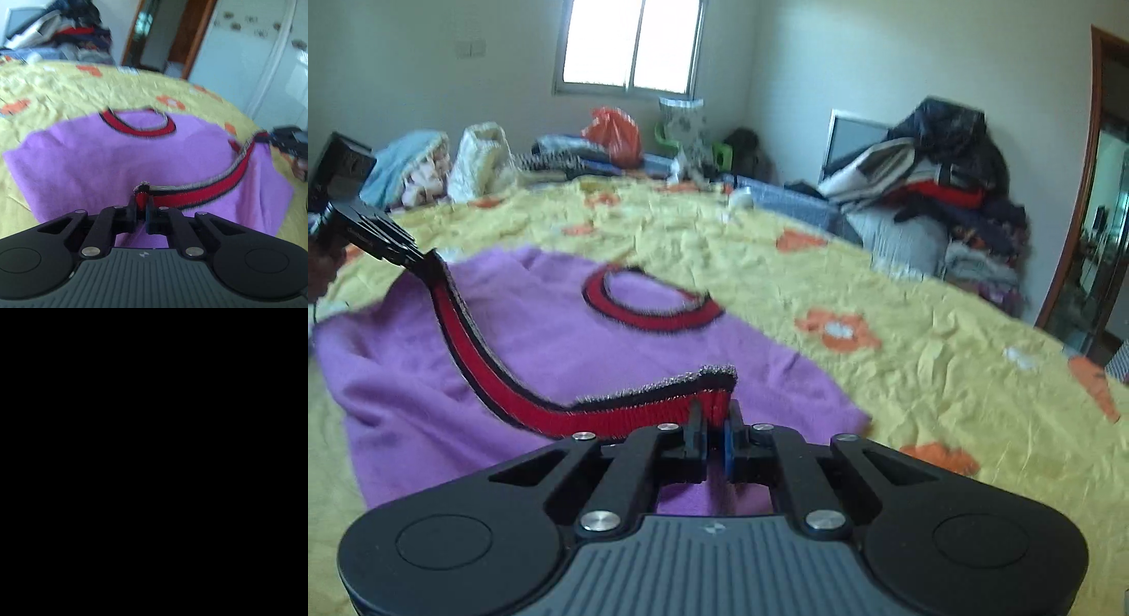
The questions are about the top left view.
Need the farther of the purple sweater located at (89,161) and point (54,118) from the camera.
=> Point (54,118).
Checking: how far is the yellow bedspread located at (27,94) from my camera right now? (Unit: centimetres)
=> About 29.8 cm.
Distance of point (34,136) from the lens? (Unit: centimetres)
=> 20.3 cm.
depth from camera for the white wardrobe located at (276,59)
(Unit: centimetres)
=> Maybe 76.9 cm.
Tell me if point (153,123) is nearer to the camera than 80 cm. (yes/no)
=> Yes
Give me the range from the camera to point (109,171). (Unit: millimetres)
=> It's roughly 216 mm from the lens.
